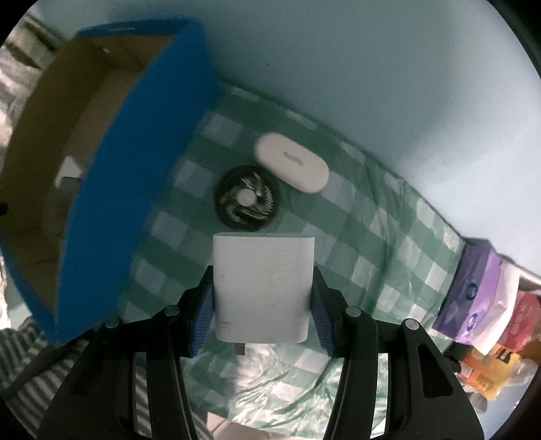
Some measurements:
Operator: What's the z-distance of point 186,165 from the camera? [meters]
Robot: 0.205
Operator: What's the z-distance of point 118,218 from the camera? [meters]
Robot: 0.151
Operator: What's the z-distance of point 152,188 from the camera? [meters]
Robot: 0.187
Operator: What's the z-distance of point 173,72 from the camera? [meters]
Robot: 0.119
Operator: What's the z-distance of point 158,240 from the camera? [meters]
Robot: 0.203
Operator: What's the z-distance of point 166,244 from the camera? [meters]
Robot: 0.203
